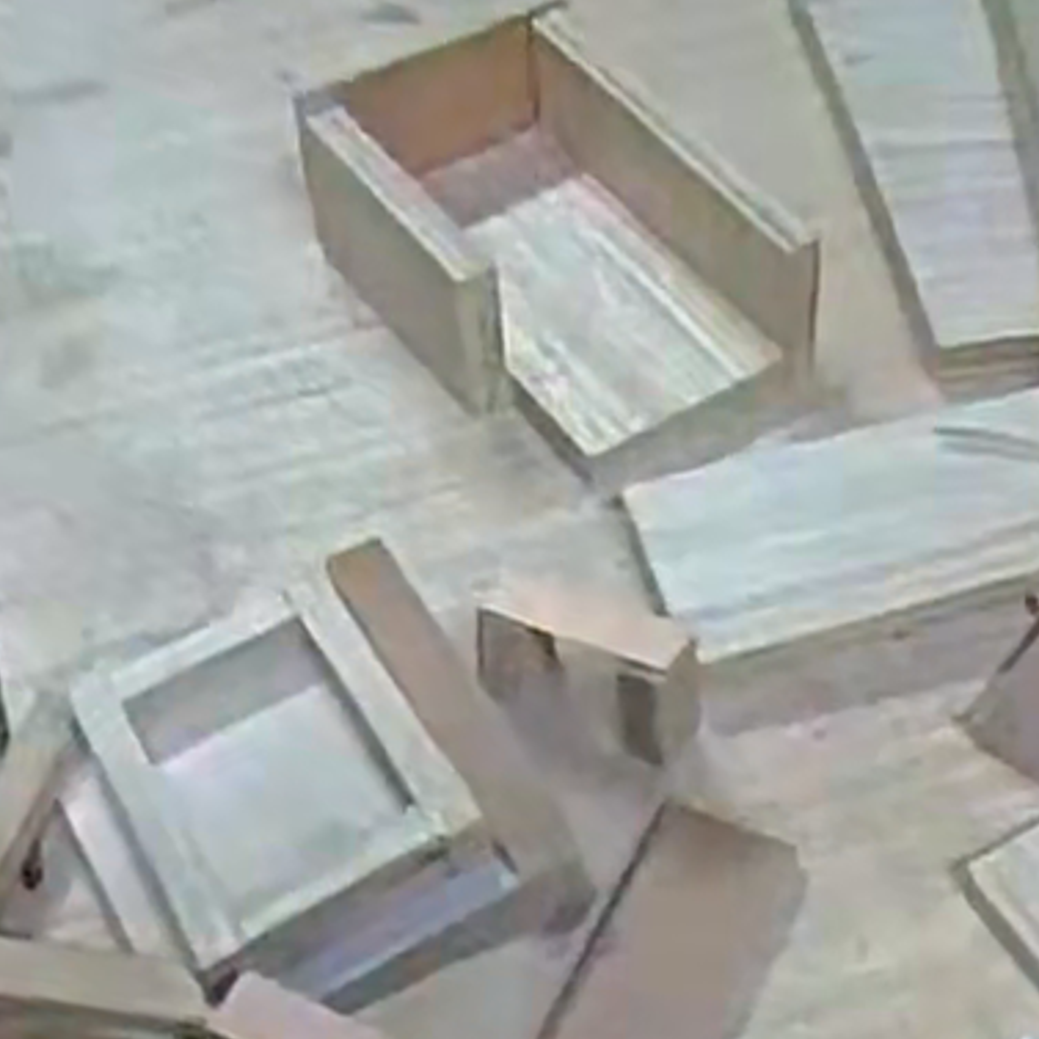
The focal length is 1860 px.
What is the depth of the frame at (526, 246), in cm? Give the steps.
Edge pixels: (350, 73), (758, 435)
Physical size ≈ 18.6 cm
Size in the image = √((758 - 350)² + (435 - 73)²) = 545 px
Distance = focal length · physical size / size in the image = 1860 · 18.6 / 545 = 63.5 cm
